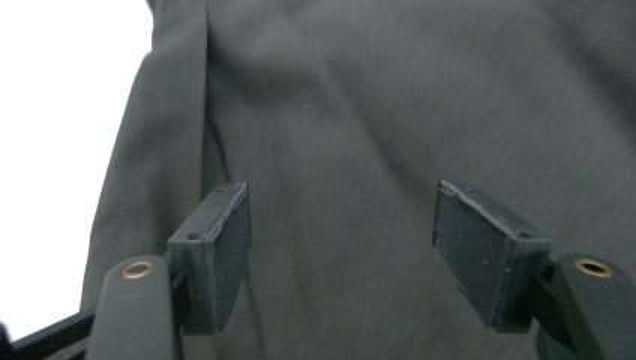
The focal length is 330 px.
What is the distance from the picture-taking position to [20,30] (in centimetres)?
22.7

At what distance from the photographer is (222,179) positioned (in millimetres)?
200

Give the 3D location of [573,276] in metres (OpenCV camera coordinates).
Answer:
(0.049, 0.019, 0.062)

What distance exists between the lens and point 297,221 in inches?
7.44

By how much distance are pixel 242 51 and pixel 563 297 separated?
0.224 meters

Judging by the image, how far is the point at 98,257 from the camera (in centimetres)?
16.2

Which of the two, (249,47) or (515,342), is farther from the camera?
(249,47)

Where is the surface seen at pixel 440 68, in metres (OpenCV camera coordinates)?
(0.085, -0.077, 0.223)

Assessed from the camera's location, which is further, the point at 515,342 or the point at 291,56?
the point at 291,56

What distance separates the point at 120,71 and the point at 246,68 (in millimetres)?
87

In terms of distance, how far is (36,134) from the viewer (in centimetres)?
19.9

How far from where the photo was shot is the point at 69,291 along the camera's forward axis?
168 mm

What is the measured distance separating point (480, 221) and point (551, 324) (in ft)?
0.084

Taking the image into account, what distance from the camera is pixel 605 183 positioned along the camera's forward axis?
18.7 cm

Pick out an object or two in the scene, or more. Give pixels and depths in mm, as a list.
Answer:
- cloth (360,113): 213 mm

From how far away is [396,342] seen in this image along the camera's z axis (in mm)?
171

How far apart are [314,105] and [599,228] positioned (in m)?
0.182
